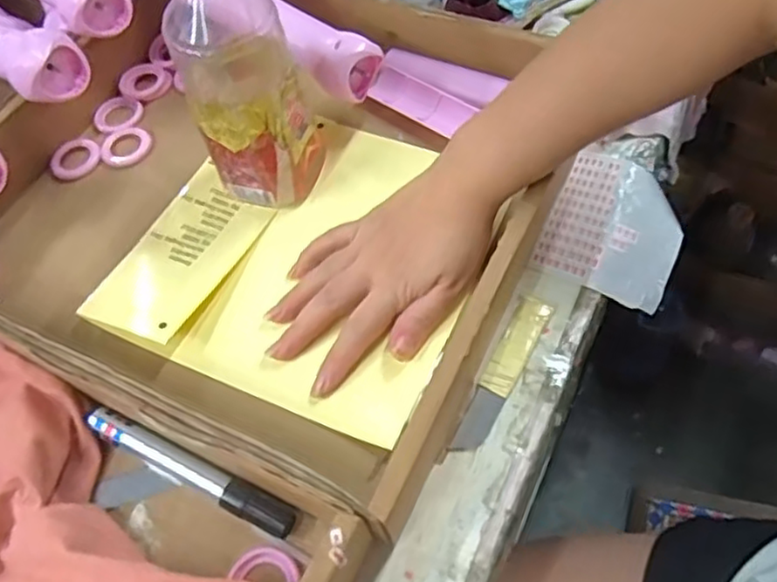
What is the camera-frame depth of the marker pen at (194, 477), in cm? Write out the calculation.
Opposite edges: (87, 416), (293, 527)
Physical size across the line of sight: about 12.7 cm
Size in the image = sqrt((293 - 87)^2 + (527 - 416)^2) = 234 px
Focal length: about 680 px
Depth = focal length * physical size / size in the image = 680 * 12.7 / 234 = 36.9 cm
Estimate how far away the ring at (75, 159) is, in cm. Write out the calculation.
Opposite edges: (51, 159), (100, 159)
Physical size across the line of sight: about 3.8 cm
Size in the image = 100 - 51 = 49 px
Depth = focal length * physical size / size in the image = 680 * 3.8 / 49 = 52.7 cm
